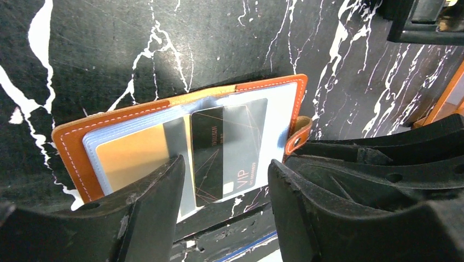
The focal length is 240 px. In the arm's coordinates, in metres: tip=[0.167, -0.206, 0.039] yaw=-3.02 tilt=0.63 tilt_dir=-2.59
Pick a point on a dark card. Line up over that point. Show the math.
Dark card: at (207, 118)
Going straight down, the gripper lands at: (214, 151)
Error right in the image ~ -0.004 m
Error up in the image ~ 0.027 m
Image right, in the arm's axes = (cos(yaw), sin(yaw)) = (cos(-3.02), sin(-3.02)) = (-0.993, -0.121)
Image up, in the arm's axes = (-sin(yaw), cos(yaw)) = (0.121, -0.993)
Move = error right * image right + error up * image up = -0.004 * (-0.993, -0.121) + 0.027 * (0.121, -0.993) = (0.007, -0.026) m
Goal = tip + move = (0.167, -0.206) + (0.007, -0.026) = (0.174, -0.232) m
Distance to move = sqrt(0.007**2 + (-0.026)**2) = 0.027 m
Lined up to begin with (within 0.02 m)? 0.027 >= 0.02, so no
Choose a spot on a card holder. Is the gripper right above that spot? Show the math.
Card holder: at (68, 134)
Going straight down, the gripper lands at: (214, 151)
Error right in the image ~ -0.072 m
Error up in the image ~ 0.039 m
Image right, in the arm's axes = (cos(yaw), sin(yaw)) = (cos(-3.02), sin(-3.02)) = (-0.993, -0.121)
Image up, in the arm's axes = (-sin(yaw), cos(yaw)) = (0.121, -0.993)
Move = error right * image right + error up * image up = -0.072 * (-0.993, -0.121) + 0.039 * (0.121, -0.993) = (0.076, -0.030) m
Goal = tip + move = (0.167, -0.206) + (0.076, -0.030) = (0.243, -0.236) m
Distance to move = sqrt(0.076**2 + (-0.030)**2) = 0.082 m
Lined up (within 0.02 m)? 0.082 >= 0.02, so no
